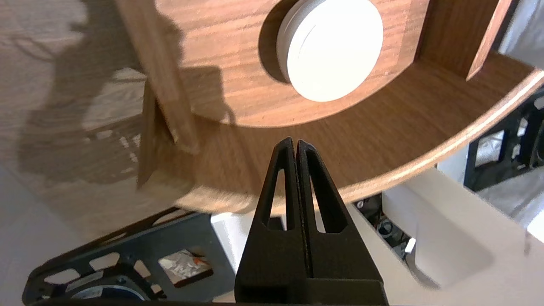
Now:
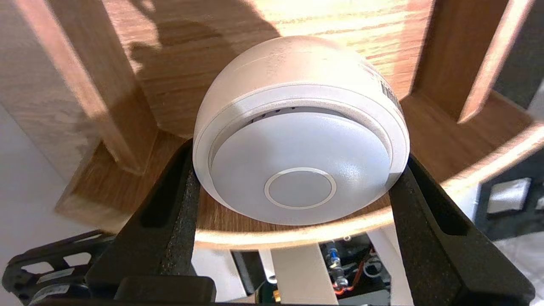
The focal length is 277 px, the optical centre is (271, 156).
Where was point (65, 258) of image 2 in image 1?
[91, 262]
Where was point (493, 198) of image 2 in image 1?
[479, 151]
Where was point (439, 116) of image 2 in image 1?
[446, 77]
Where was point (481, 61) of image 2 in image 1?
[487, 22]
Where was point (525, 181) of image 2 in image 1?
[503, 133]
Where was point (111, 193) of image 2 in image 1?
[182, 169]
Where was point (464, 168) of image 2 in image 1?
[479, 115]
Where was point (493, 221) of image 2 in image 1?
[479, 172]
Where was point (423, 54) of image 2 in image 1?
[426, 24]
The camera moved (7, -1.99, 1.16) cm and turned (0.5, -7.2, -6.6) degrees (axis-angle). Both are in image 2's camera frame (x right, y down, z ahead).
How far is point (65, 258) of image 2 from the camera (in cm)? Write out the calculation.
Same point in image 1: (91, 262)
Lens distortion: small
Corrected for the turn = (91, 262) rotated by (-0.5, 7.2, 6.6) degrees = (126, 239)
Shift in x = 126 - 65 = 61 px
Pixels from centre = 126 - 271 = -145 px
Depth = (focal length * move right - pixels from centre * move ahead) / shift = (277 * 7 - (-145) * 1.16) / 61 = (1939 - (-168.2)) / 61 = 2107.2 / 61 = 34.5 cm
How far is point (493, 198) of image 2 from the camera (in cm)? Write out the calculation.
Same point in image 1: (479, 151)
Lens distortion: small
Corrected for the turn = (479, 151) rotated by (-0.5, 7.2, 6.6) degrees = (538, 182)
Shift in x = 538 - 493 = 45 px
Pixels from centre = 538 - 271 = 267 px
Depth = (focal length * move right - pixels from centre * move ahead) / shift = (277 * 7 - 267 * 1.16) / 45 = (1939 - 309.72) / 45 = 1629.28 / 45 = 36.2 cm
